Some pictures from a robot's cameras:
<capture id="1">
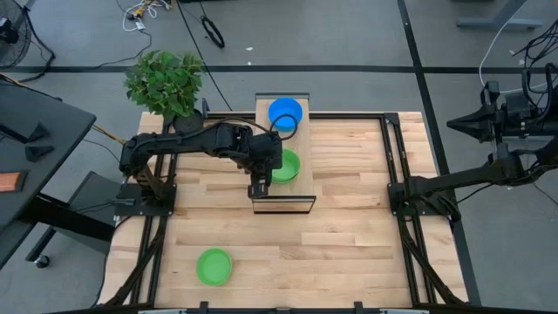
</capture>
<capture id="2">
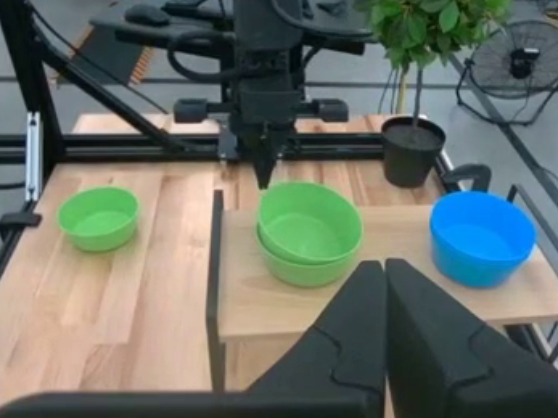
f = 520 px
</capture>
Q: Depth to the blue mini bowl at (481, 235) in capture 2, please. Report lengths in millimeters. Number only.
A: 627
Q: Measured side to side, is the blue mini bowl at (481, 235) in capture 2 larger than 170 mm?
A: no
